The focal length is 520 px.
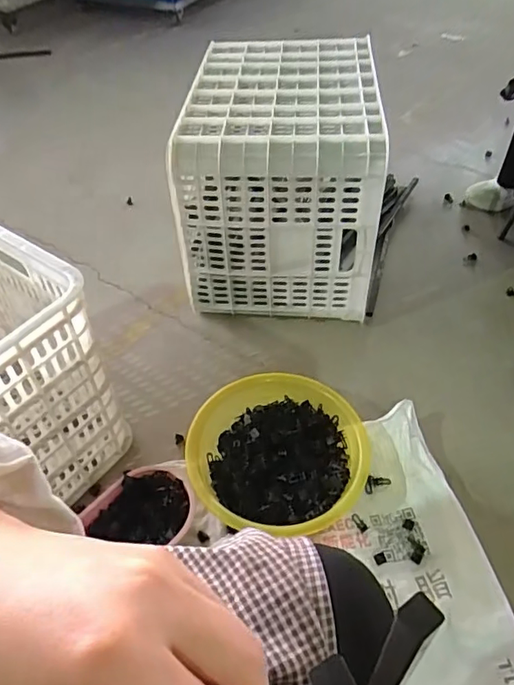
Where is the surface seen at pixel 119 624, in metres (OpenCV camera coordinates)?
(-0.042, 0.087, 0.160)

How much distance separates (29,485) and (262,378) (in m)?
0.701

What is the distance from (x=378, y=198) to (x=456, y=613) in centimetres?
70.4

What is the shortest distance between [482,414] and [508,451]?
0.090 m

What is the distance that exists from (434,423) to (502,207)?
2.673ft

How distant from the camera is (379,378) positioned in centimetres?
111.0

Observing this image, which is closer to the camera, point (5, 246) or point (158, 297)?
point (5, 246)

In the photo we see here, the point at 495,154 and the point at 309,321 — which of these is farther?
the point at 495,154

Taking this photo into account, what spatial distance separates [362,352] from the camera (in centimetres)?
114.3

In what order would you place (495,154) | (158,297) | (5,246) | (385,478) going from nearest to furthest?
1. (5,246)
2. (385,478)
3. (158,297)
4. (495,154)

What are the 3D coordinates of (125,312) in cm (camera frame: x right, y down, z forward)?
(-32.0, -7.4, 126.5)

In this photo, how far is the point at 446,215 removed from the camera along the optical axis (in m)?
1.544

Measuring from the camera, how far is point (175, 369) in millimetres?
1101

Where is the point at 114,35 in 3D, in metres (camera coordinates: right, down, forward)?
(-0.653, -1.405, 2.394)

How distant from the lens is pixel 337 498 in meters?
0.831

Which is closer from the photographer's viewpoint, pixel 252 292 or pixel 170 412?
pixel 170 412

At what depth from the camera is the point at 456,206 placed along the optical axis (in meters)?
1.548

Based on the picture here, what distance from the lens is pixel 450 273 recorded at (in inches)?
52.40

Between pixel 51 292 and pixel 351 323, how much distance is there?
0.657 m

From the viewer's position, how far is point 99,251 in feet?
5.485

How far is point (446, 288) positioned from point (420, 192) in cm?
46.0

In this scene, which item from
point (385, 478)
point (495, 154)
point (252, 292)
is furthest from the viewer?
point (495, 154)

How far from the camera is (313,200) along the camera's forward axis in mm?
973
